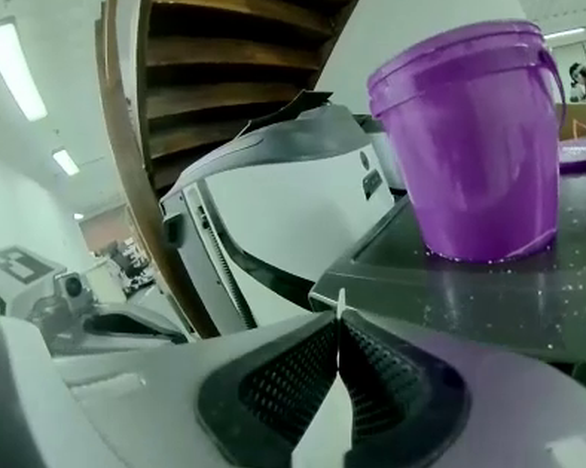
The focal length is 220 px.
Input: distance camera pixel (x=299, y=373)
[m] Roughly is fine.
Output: Maybe 0.09m.
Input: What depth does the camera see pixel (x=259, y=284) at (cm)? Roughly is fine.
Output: I'd estimate 53cm.
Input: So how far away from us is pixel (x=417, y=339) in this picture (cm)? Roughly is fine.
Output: About 7cm from the camera.
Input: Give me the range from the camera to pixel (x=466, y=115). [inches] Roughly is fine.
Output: Estimated at 4in.
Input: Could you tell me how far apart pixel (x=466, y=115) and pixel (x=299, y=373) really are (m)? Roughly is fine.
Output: 0.17m or so.
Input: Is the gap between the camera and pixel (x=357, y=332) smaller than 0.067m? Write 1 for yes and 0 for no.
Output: 0
